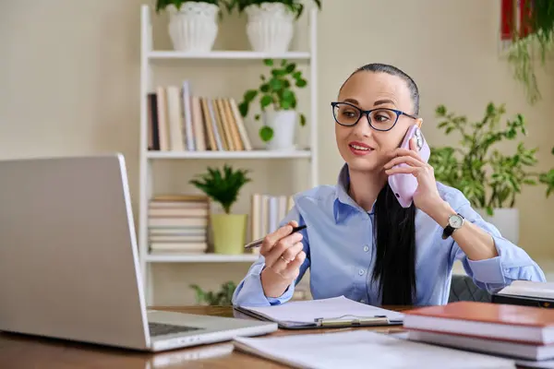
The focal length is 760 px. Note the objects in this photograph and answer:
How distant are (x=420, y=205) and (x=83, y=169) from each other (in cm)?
89

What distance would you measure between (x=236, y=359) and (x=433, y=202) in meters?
0.77

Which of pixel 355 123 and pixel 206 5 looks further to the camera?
pixel 206 5

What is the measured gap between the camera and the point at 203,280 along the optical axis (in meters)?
3.38

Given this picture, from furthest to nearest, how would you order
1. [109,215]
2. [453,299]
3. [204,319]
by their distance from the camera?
[453,299] > [204,319] > [109,215]

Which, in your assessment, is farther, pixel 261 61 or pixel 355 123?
pixel 261 61

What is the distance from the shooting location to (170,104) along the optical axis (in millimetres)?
3146

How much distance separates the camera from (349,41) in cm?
342

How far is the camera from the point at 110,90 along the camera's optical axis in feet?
11.1

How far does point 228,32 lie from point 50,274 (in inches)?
97.5

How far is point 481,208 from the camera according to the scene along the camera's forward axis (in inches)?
119

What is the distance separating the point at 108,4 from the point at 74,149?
26.3 inches

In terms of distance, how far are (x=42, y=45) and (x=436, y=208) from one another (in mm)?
2333

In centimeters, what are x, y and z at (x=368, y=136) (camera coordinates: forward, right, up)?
(175, 21, 11)

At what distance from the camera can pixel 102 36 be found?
3385mm

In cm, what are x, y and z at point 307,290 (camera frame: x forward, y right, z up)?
(310, 12, -43)

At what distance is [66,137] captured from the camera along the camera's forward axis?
11.1ft

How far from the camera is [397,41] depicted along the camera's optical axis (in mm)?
3410

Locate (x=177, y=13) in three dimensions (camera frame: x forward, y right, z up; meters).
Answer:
(3.13, -0.41, 0.71)

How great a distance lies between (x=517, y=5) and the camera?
128 inches

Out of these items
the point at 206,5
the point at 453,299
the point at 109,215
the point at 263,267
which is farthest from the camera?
the point at 206,5

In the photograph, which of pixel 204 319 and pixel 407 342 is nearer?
pixel 407 342

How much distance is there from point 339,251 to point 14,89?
2.14 metres
